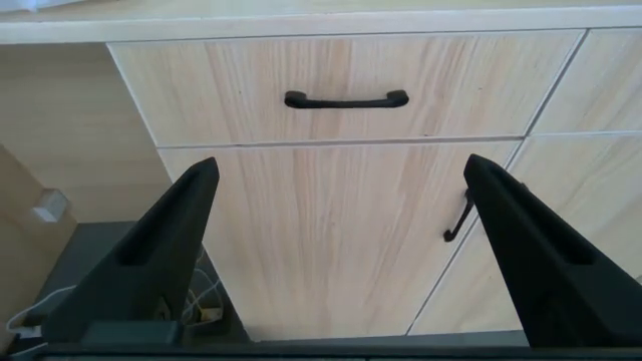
<question>Considering only horizontal position, should the drawer located at column 211, row 86 be moved right or left to be centred in the frame?</question>
<answer>Right</answer>
<question>Relative to the drawer located at column 211, row 86, where is the black handle located at column 297, row 100 along the camera's left/right, up/down and forward/back axes? Use m.</question>
<answer>Right 0.084 m, then down 0.011 m, then forward 0.012 m</answer>
